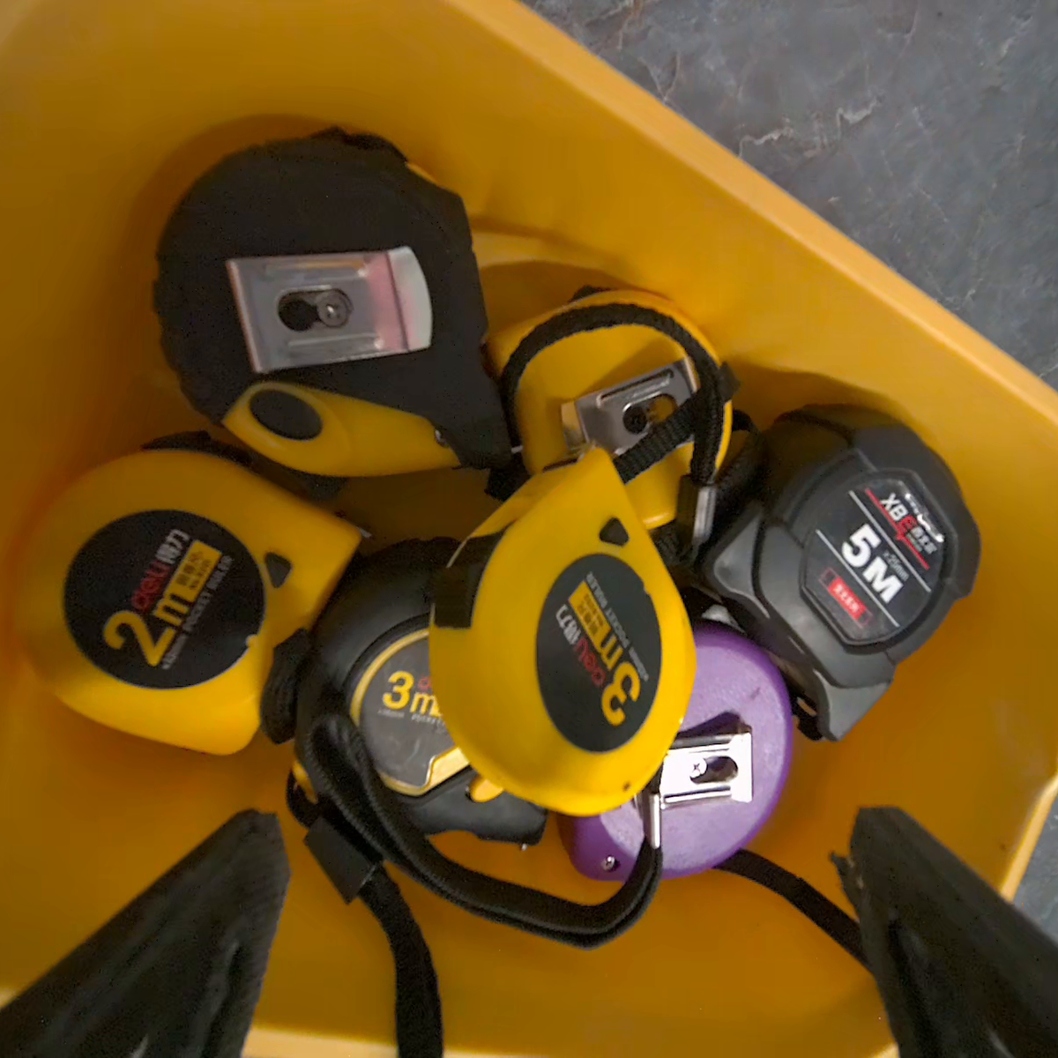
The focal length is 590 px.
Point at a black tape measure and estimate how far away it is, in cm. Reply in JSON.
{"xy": [840, 567], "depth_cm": 15.1}
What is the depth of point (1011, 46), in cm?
19.0
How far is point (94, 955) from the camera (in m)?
0.066
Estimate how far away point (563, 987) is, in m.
0.138
